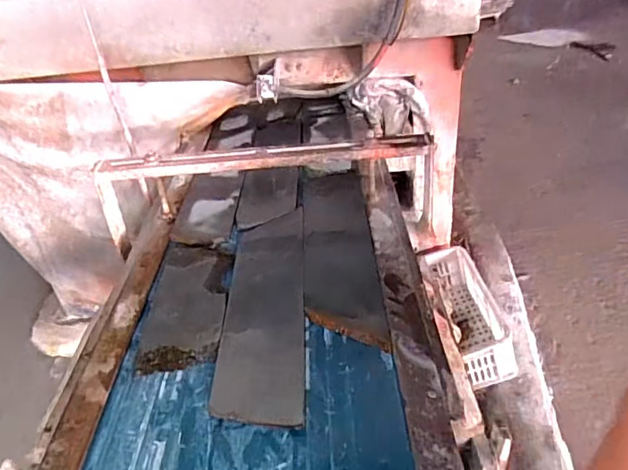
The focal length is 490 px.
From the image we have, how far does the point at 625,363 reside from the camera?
1281 millimetres

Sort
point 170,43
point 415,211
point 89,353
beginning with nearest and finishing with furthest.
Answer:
1. point 89,353
2. point 170,43
3. point 415,211

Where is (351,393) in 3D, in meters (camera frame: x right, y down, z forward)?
(0.043, 0.184, 0.572)

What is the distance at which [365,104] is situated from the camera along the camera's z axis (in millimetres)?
1140

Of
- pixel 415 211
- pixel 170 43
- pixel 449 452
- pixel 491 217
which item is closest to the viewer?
pixel 449 452

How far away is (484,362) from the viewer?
114.9 centimetres

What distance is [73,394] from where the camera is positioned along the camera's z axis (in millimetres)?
598

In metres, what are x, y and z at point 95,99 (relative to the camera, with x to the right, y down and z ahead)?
(-0.466, -0.289, 1.058)

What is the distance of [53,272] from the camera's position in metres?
1.394

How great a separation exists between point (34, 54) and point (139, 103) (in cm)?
21.4

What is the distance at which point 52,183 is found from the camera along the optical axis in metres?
1.182

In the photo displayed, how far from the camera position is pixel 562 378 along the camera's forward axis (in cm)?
127.9

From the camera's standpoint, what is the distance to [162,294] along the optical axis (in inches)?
28.17

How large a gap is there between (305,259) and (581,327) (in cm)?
99.9

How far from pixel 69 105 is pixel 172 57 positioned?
0.833 feet

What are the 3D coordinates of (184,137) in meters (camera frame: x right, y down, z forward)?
(-0.301, -0.226, 1.149)

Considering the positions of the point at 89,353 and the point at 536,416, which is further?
the point at 536,416

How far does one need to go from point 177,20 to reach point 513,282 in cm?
110.8

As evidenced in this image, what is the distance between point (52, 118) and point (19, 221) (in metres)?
0.373

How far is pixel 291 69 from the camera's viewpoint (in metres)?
1.117

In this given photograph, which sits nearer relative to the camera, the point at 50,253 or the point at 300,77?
the point at 300,77

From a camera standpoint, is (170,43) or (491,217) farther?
(491,217)

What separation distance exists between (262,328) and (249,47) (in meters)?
0.615
